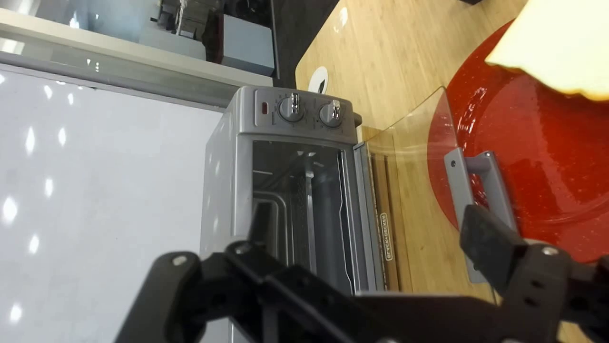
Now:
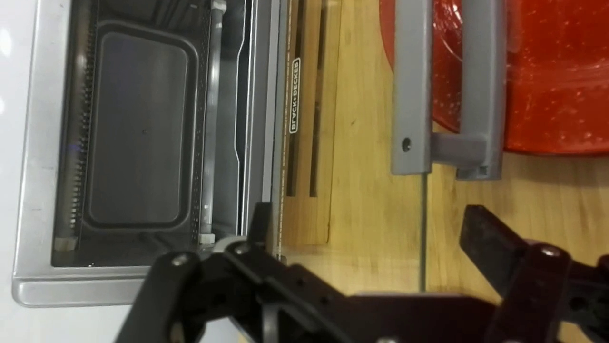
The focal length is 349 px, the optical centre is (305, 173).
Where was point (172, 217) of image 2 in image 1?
hidden
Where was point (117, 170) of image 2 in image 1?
hidden
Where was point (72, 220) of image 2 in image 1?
hidden
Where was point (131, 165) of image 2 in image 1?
hidden
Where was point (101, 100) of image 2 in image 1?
hidden
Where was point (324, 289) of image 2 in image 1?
on the gripper
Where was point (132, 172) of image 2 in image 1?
hidden
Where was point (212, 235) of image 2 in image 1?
hidden
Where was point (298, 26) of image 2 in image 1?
[375, 189]
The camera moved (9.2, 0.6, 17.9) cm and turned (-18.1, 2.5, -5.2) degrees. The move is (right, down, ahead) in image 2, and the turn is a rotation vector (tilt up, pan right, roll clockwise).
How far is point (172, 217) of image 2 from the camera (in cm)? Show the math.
Same point in image 1: hidden, so can't triangulate
Depth ≈ 49.8 cm
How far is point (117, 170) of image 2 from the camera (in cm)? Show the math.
Same point in image 1: hidden, so can't triangulate
Depth ≈ 47.9 cm
